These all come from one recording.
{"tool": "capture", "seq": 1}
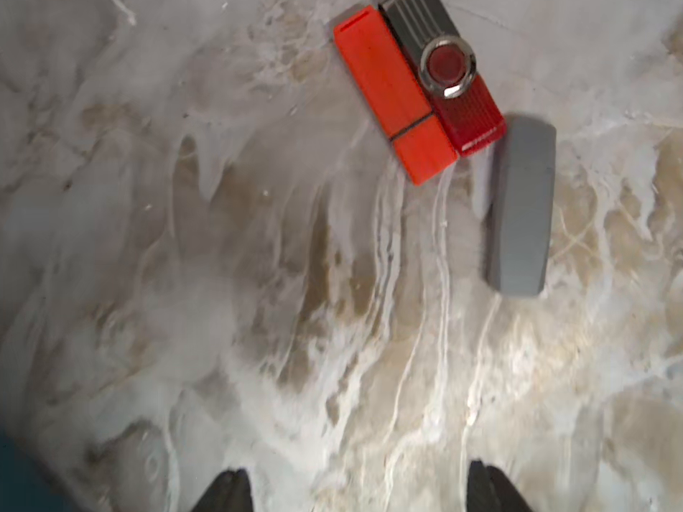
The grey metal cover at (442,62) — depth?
149 millimeters
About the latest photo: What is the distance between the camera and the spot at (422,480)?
177 millimeters
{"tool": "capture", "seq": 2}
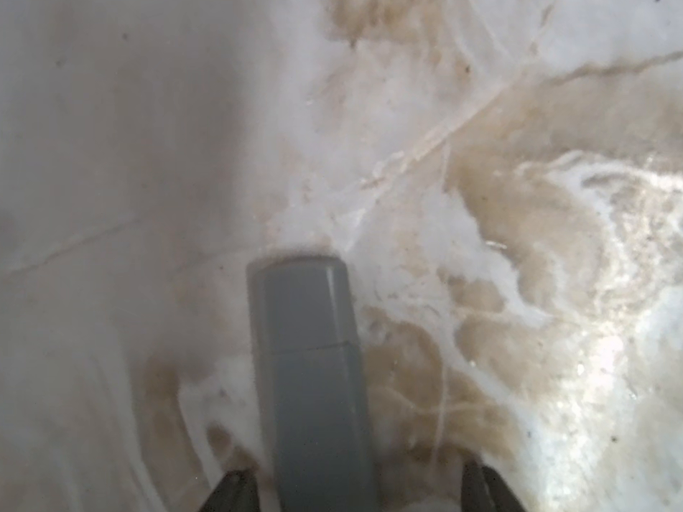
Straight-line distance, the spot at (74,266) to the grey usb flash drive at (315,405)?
55 millimeters
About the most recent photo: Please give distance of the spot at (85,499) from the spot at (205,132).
78 millimeters
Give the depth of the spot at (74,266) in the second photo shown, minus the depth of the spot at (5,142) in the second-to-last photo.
-65 millimeters
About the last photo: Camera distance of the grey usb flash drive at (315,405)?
92 millimeters
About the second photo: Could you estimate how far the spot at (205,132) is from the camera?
92 millimeters
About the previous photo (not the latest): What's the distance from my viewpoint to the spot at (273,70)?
161 millimeters
